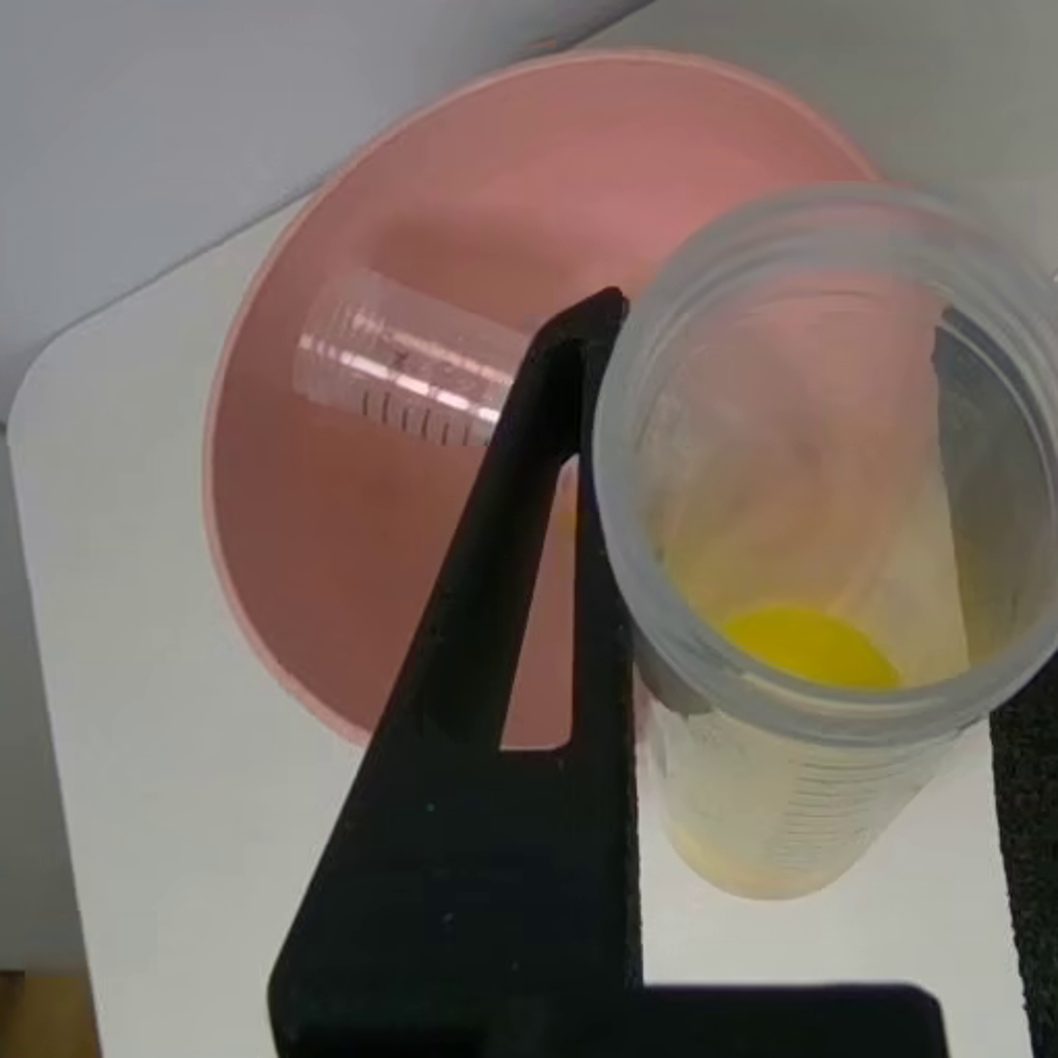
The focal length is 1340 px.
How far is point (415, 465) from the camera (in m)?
0.313
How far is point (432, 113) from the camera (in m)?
0.289
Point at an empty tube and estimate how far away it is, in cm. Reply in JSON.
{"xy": [399, 368], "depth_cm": 28.7}
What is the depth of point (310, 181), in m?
0.386
